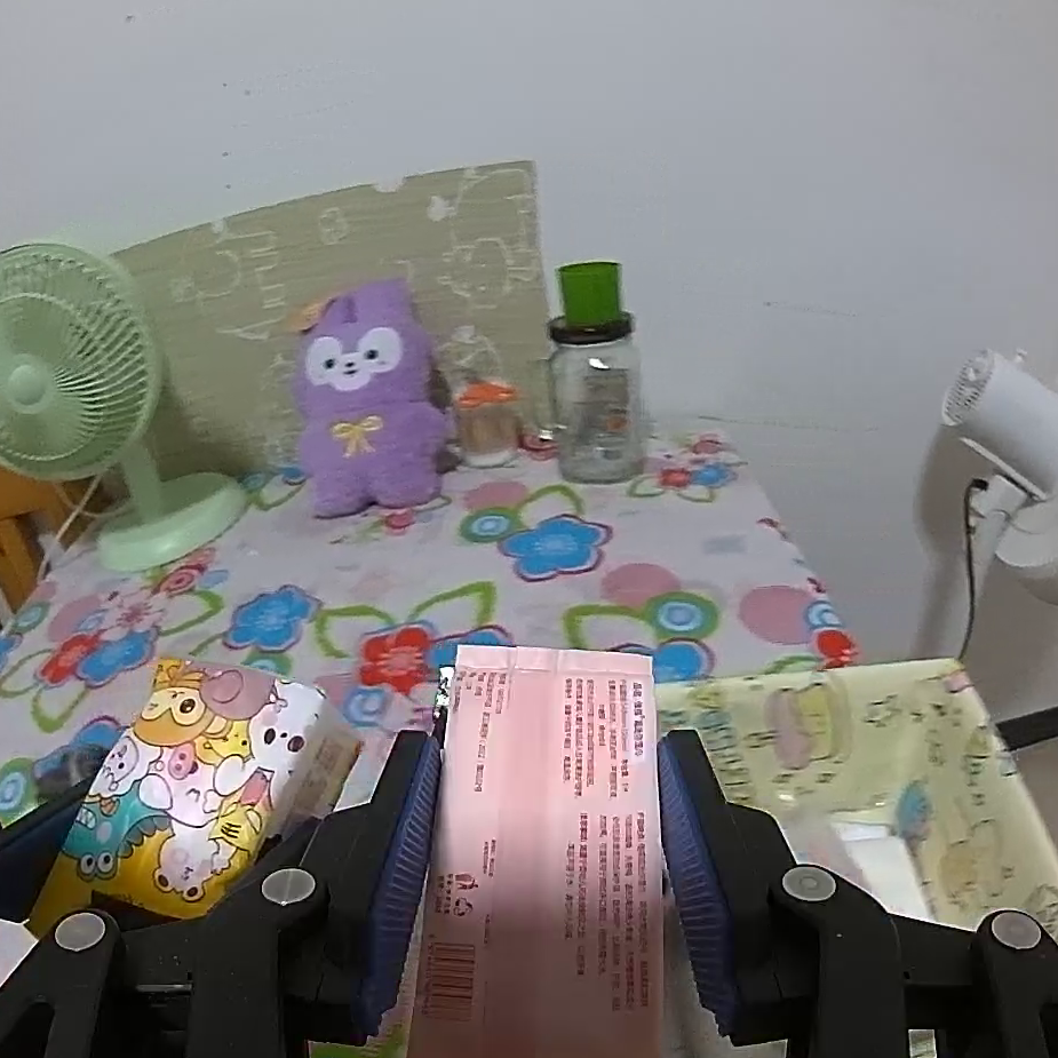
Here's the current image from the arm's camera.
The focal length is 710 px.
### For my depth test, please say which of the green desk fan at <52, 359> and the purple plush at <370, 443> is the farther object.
As for the green desk fan at <52, 359> and the purple plush at <370, 443>, the farther away is the purple plush.

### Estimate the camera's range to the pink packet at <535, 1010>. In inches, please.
Along the camera's viewing axis, the pink packet at <535, 1010> is 4 inches out.

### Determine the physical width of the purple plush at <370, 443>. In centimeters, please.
The width across the purple plush at <370, 443> works out to 12 centimeters.

